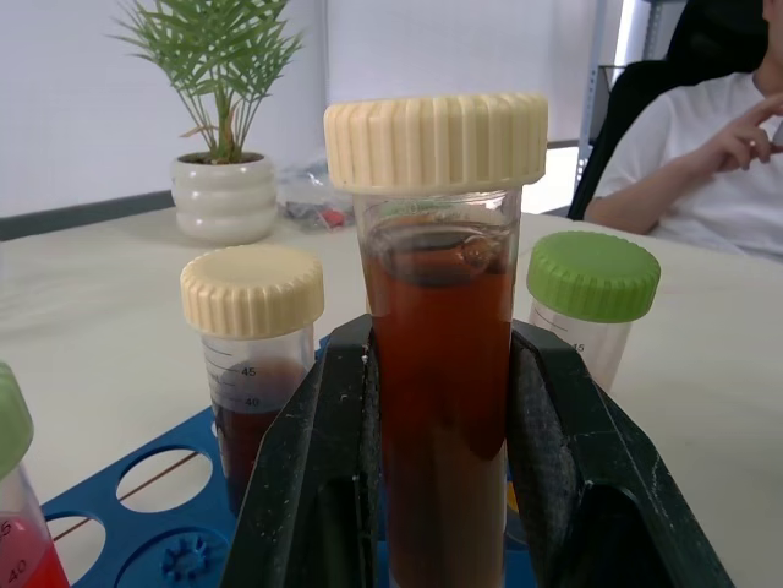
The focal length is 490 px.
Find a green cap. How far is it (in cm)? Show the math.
Pixel: (589, 276)
Edges: (530, 263), (655, 290)
Apparent span = sqrt((655 - 530)**2 + (290 - 263)**2) = 128 px
Actual span ~ 3.3 cm
Depth = focal length * actual span / apparent span = 490 * 3.3 / 128 = 12.6 cm
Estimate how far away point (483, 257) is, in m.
0.07
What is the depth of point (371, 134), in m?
0.06
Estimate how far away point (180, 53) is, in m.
0.40
